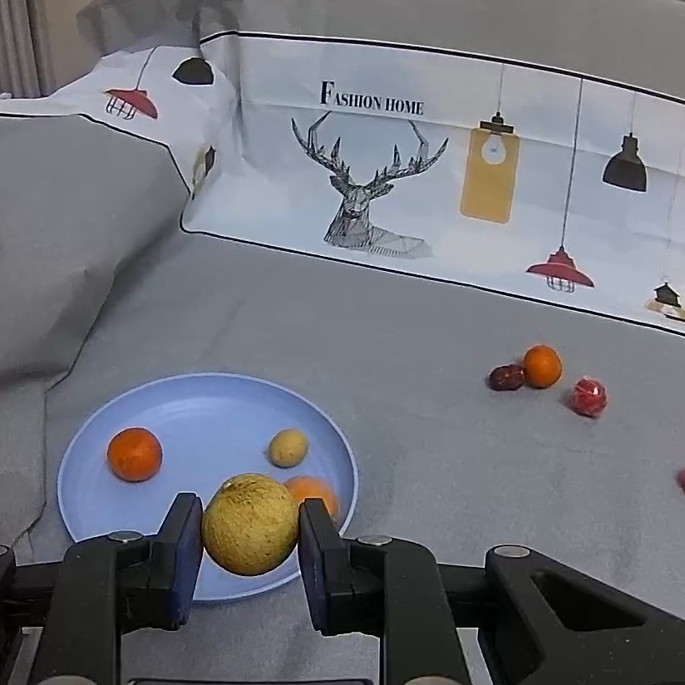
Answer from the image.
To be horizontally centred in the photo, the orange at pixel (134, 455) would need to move right.
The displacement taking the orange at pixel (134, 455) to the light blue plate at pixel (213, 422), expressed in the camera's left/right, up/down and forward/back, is 2.0 inches right, 0.7 inches up and 2.2 inches forward.
